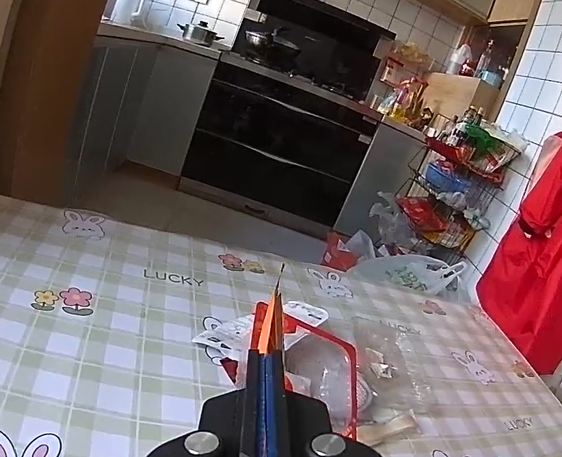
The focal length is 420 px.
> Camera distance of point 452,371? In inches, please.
25.9 in
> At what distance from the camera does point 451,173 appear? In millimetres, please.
1673 mm
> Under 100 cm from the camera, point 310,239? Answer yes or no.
no
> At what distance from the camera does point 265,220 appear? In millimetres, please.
2372 mm
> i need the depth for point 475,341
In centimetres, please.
79.9 cm
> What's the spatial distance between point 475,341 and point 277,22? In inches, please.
86.5 in
